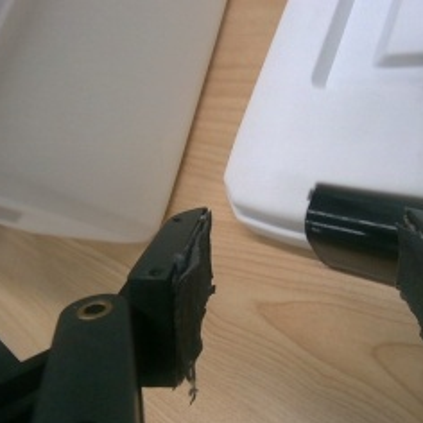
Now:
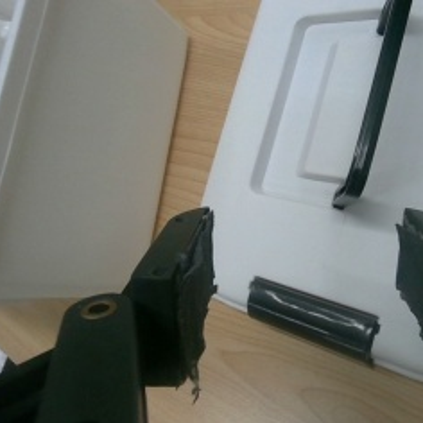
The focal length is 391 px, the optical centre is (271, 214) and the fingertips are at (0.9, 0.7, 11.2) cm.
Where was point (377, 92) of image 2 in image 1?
out of view
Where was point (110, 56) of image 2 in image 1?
out of view
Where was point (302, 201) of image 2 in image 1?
[384, 86]
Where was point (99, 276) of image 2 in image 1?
[119, 205]
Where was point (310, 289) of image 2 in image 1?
[400, 188]
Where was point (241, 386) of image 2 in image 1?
[284, 347]
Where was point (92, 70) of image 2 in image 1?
out of view
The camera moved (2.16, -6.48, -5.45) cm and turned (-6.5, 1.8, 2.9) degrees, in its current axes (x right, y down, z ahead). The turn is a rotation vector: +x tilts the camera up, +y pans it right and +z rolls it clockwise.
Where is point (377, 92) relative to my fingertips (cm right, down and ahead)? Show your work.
Match in image 1: out of view, so can't triangulate
Depth ≈ 15.7 cm
Right of the camera = (x - centre x) · depth / focal length = (377 - 271) · 15.7 / 391 = 4.3 cm
Down from the camera = (y - centre y) · depth / focal length = (92 - 214) · 15.7 / 391 = -4.9 cm
From the fingertips = (right, down, depth) - fingertips = (4.3, -4.9, 15.7) - (0.9, 0.7, 11.2) = (3.4, -5.6, 4.5) cm
Between the fingers? no
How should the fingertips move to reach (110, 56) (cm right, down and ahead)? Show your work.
Match in image 1: out of view, so can't triangulate
Depth ≈ 24.3 cm
Right of the camera = (x - centre x) · depth / focal length = (110 - 271) · 24.3 / 391 = -10.0 cm
Down from the camera = (y - centre y) · depth / focal length = (56 - 214) · 24.3 / 391 = -9.8 cm
From the fingertips = (right, down, depth) - fingertips = (-10.0, -9.8, 24.3) - (0.9, 0.7, 11.2) = (-10.9, -10.5, 13.1) cm
Between the fingers? no
